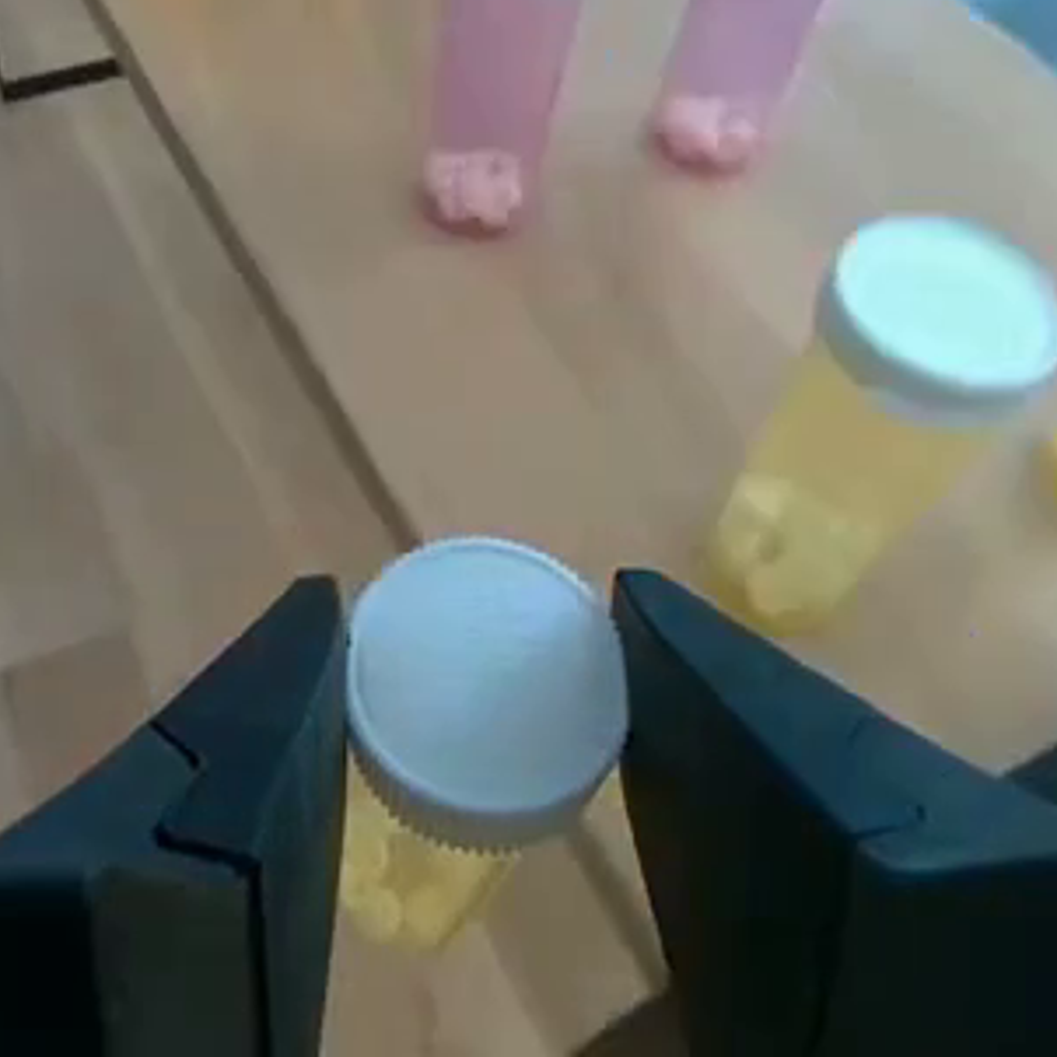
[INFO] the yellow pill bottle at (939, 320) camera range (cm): 12.7
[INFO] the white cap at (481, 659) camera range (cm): 9.5
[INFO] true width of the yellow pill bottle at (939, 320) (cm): 2.4
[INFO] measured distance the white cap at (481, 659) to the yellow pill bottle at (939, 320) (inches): 2.8
